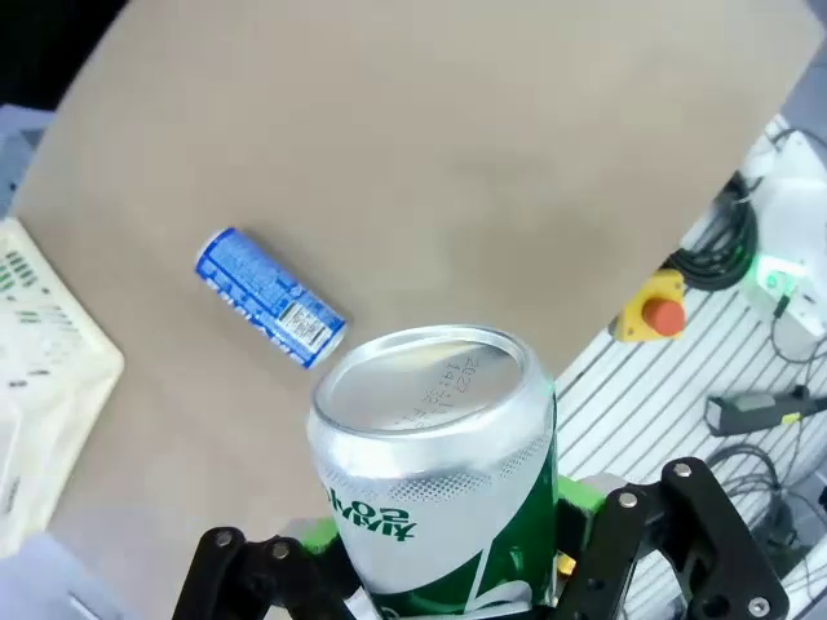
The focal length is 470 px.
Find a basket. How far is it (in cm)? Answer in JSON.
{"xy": [61, 368], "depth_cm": 35.1}
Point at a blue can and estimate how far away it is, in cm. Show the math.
Pixel: (265, 293)
Opposite edges: (249, 321), (290, 272)
Size in pixels = √((290 − 249)² + (321 − 272)²) = 64 px
Actual size ≈ 5.2 cm
Depth = focal length × actual size / size in pixels = 470 × 5.2 / 64 = 38.2 cm
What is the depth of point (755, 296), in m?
0.49
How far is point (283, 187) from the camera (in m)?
0.39
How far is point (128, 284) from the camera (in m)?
0.42
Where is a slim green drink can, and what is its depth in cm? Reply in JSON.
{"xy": [432, 419], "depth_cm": 8.6}
